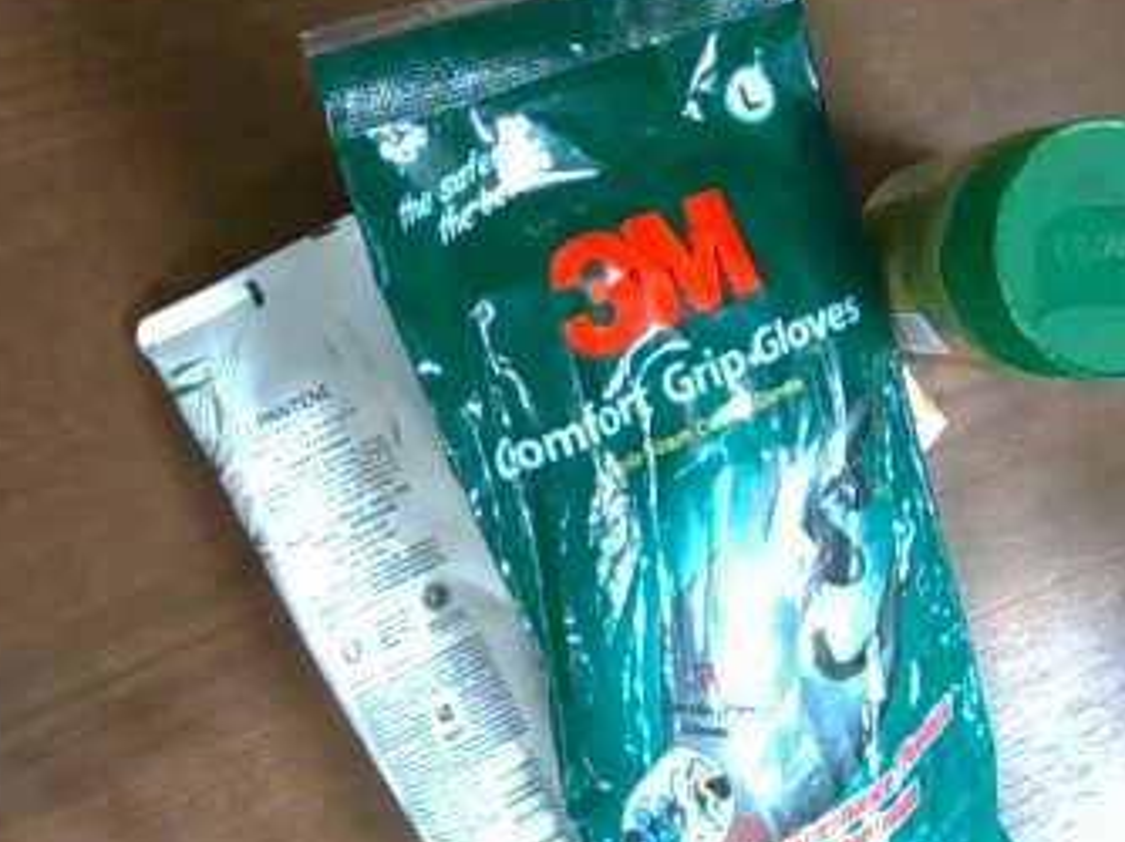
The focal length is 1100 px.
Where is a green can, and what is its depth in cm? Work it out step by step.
Location: (1052, 234)
Edges: (1024, 131), (1086, 380)
Apparent span = sqrt((1086 - 1024)**2 + (380 - 131)**2) = 257 px
True span ~ 6.3 cm
Distance = focal length * true span / apparent span = 1100 * 6.3 / 257 = 27.0 cm
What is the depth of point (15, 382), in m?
0.31
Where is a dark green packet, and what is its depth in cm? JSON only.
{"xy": [618, 247], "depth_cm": 27.4}
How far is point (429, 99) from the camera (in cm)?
25.3
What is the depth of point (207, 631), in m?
0.31
